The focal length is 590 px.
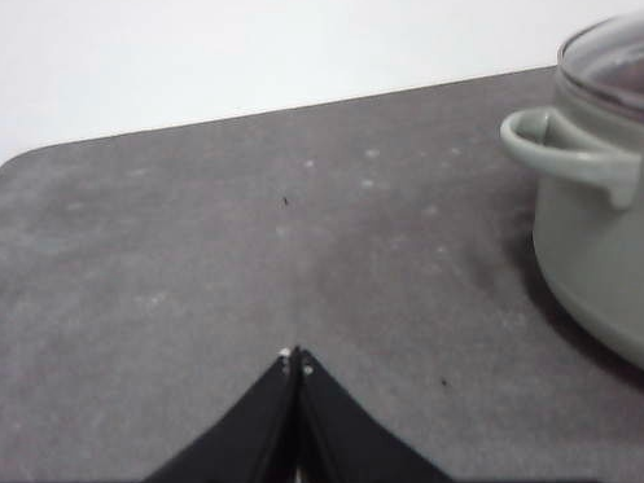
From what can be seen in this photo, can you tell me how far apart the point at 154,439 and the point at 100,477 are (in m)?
0.030

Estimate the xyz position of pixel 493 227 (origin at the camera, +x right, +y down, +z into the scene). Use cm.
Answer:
(12.7, -1.0, 44.4)

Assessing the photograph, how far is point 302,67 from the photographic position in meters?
0.755

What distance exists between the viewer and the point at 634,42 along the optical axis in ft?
1.128

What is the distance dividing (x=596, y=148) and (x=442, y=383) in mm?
137

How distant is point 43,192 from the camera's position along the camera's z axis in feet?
2.039

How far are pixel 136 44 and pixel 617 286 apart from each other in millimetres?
628

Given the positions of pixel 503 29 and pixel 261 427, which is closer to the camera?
pixel 261 427

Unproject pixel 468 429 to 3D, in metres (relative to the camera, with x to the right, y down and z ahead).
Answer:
(0.070, 0.090, 0.283)

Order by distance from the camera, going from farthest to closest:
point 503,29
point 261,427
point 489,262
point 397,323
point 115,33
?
point 503,29, point 115,33, point 489,262, point 397,323, point 261,427

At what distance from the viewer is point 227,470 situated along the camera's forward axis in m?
0.081

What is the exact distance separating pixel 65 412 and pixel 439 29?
635mm

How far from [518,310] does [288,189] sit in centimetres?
25.9

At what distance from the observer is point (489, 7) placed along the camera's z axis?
2.463ft

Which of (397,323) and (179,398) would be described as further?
(397,323)

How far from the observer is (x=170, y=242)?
486mm

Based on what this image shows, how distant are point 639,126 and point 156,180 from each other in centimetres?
47.6

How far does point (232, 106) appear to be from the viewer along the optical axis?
76.7cm

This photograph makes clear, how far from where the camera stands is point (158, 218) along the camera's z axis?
1.736ft

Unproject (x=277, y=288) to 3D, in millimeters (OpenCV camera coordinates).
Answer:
(-31, 32, 407)

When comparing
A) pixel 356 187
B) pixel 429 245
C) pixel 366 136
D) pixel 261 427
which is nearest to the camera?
pixel 261 427

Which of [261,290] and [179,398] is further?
[261,290]

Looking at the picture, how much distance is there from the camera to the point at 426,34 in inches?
29.80
